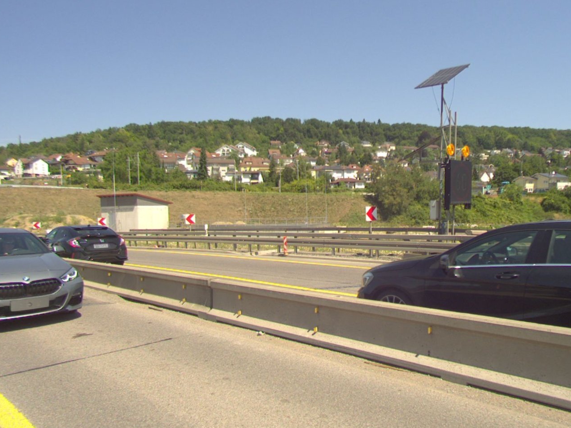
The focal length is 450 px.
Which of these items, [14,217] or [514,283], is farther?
[14,217]

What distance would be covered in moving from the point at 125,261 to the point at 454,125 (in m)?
10.9

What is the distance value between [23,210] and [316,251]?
80.6 metres

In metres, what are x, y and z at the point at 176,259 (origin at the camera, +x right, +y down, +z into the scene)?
(-4.52, 1.88, 19.39)

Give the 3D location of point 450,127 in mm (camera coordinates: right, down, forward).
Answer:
(5244, -2664, 13768)

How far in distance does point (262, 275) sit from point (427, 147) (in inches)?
278

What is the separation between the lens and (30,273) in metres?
7.71

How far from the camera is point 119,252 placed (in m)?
13.9

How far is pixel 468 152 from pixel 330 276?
6.38 m

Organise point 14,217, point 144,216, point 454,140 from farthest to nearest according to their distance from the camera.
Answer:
point 14,217, point 144,216, point 454,140

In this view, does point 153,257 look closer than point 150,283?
No

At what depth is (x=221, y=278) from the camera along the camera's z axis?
12284 mm

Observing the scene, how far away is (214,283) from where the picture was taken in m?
11.2

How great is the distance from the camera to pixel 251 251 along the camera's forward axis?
23.6 meters

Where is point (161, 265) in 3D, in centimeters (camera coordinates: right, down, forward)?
(-444, 183, 1675)

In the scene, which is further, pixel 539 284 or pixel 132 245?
pixel 132 245

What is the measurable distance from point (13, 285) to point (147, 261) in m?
12.0

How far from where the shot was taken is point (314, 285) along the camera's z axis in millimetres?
10438

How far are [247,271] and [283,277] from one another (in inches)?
79.9

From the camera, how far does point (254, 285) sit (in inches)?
425

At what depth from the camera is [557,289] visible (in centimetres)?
393

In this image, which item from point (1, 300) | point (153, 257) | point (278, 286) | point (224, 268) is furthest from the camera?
point (153, 257)

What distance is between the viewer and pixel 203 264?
16.7 metres
